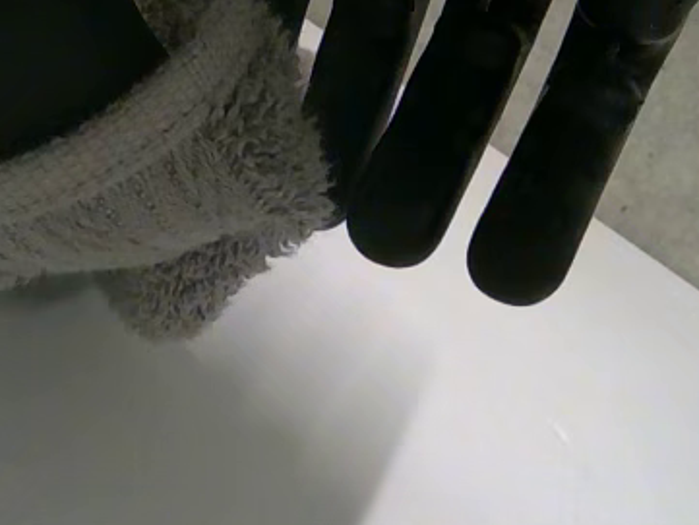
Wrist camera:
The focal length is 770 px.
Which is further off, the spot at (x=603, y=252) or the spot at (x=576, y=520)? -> In this photo, of the spot at (x=603, y=252) and the spot at (x=576, y=520), the more distant one is the spot at (x=603, y=252).
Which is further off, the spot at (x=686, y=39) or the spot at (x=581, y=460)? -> In this photo, of the spot at (x=686, y=39) and the spot at (x=581, y=460), the more distant one is the spot at (x=686, y=39).
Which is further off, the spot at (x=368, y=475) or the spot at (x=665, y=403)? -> In this photo, of the spot at (x=368, y=475) and the spot at (x=665, y=403), the more distant one is the spot at (x=665, y=403).
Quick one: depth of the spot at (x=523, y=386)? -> Judging by eye, the spot at (x=523, y=386) is 289 millimetres from the camera.
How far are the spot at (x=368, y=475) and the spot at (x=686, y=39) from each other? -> The distance of the spot at (x=368, y=475) from the spot at (x=686, y=39) is about 482 millimetres.
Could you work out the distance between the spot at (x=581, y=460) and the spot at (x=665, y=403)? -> The estimated distance from the spot at (x=665, y=403) to the spot at (x=581, y=460) is 106 millimetres.
